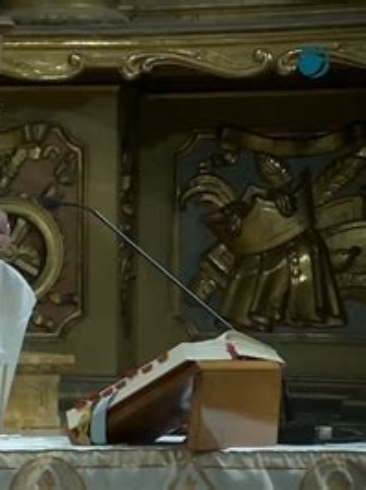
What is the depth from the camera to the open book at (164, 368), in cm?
554.7
